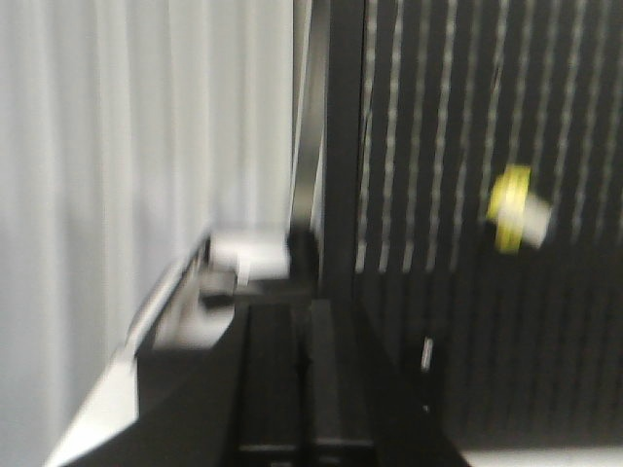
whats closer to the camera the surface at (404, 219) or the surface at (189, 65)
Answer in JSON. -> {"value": "surface at (404, 219)"}
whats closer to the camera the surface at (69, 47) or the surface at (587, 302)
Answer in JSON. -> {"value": "surface at (587, 302)"}
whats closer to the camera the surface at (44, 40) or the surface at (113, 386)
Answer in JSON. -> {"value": "surface at (113, 386)"}
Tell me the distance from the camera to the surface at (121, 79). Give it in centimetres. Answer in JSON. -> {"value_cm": 97.0}
